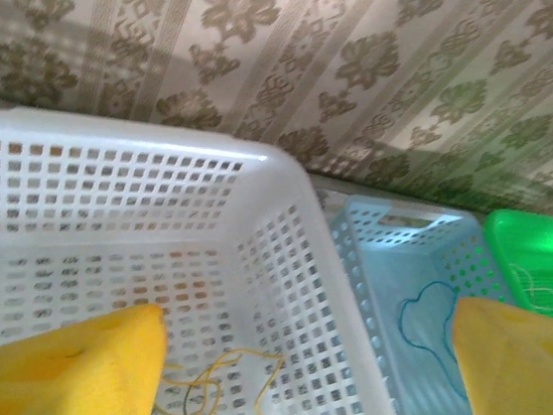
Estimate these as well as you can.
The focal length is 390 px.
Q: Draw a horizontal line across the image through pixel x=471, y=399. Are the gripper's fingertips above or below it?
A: The gripper's fingertips appear above pixel x=471, y=399 in the image.
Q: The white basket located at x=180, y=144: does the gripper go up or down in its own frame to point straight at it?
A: Move down.
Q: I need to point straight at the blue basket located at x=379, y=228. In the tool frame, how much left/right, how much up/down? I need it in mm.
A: You'd move 82 millimeters right and 162 millimeters down.
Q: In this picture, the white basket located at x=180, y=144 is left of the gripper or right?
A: That's left.
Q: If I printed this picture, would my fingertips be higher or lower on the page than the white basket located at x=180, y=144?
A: In the picture, the fingertips appear lower than the white basket located at x=180, y=144.
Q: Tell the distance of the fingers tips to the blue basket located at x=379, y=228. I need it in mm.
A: My estimate: 342 millimeters.
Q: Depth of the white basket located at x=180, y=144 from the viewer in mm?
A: The depth is 274 millimeters.
